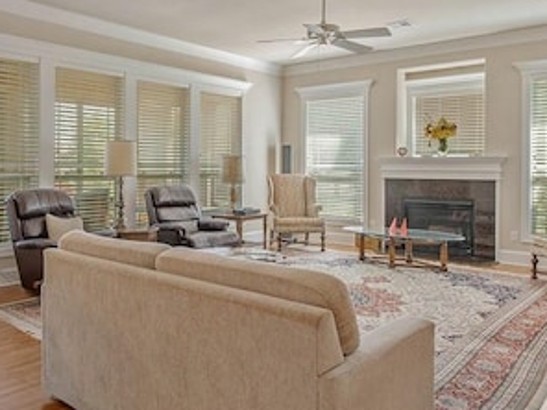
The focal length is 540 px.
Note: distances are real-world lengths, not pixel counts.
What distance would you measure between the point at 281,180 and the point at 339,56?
6.58 ft

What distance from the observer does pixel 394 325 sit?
209cm

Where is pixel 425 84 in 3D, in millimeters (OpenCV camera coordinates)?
(2033, -1692, 7797)

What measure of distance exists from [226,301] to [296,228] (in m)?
5.37

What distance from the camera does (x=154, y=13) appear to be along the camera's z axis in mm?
5595

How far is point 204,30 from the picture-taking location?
638 centimetres

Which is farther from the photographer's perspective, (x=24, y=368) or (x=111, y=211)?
(x=111, y=211)

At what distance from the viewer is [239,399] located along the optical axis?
1.82 metres

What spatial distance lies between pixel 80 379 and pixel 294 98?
693 cm

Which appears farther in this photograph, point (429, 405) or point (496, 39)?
point (496, 39)

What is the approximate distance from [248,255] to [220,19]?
267cm

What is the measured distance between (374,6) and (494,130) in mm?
2480

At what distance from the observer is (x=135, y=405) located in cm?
219

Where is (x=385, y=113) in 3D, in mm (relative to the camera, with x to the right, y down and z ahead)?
(1504, -1304, 7856)

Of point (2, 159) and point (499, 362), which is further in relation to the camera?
point (2, 159)

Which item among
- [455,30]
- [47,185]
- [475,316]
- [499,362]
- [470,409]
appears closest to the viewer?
[470,409]

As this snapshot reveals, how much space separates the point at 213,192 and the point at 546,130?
4.17 m

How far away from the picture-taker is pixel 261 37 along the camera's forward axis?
6866mm

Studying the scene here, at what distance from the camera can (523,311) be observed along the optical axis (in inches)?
187

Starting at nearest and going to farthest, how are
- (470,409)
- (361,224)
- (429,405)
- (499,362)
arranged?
1. (429,405)
2. (470,409)
3. (499,362)
4. (361,224)

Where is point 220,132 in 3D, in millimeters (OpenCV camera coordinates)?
(-806, -1076, 7766)

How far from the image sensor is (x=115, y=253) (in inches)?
90.9

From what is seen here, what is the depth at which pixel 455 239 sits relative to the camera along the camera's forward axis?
20.3 feet
